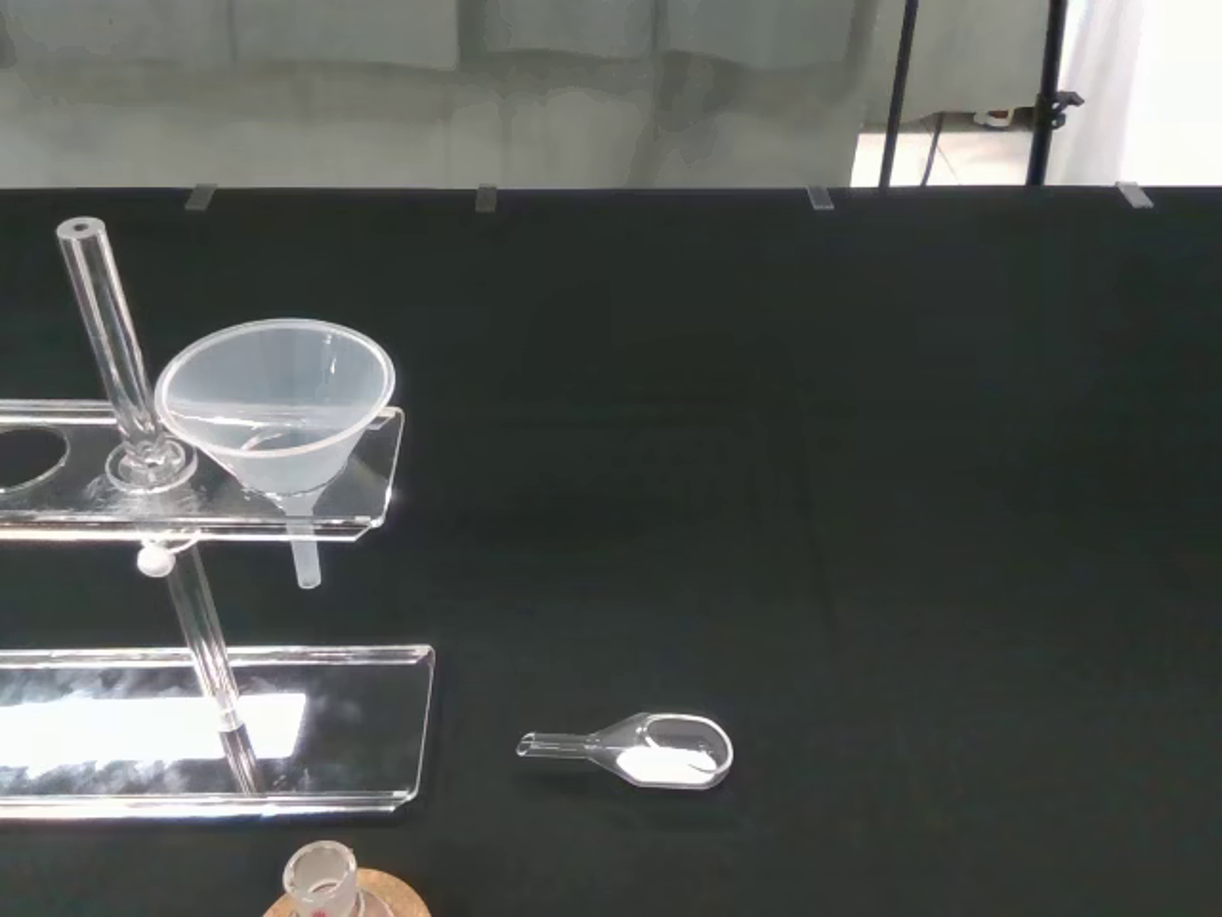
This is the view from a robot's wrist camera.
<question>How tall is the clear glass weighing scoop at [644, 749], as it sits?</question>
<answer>1.8 centimetres</answer>
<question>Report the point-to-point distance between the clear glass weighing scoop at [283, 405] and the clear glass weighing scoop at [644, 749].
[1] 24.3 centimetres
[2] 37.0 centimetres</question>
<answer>[1] 24.3 centimetres</answer>
